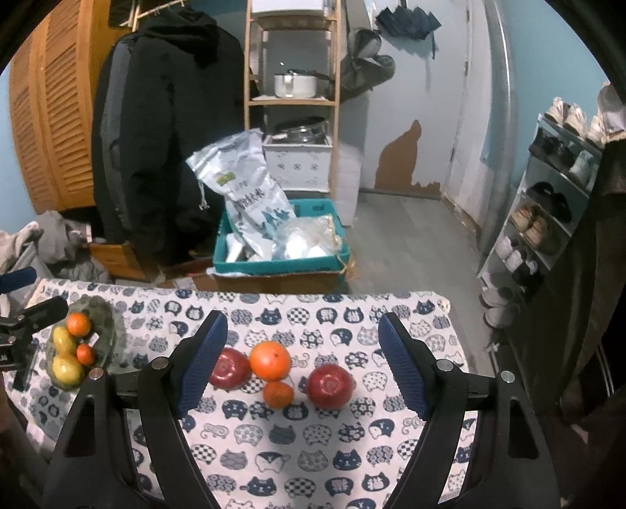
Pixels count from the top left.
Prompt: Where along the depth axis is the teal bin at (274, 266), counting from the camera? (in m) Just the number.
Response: 0.589

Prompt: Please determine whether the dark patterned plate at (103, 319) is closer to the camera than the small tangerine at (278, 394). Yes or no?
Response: No

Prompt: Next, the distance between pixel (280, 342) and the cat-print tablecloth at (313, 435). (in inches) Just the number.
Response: 7.0

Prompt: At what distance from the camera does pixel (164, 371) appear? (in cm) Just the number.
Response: 6.7

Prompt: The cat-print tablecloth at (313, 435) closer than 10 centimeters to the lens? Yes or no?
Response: No

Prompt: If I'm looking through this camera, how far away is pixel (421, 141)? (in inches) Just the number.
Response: 55.0

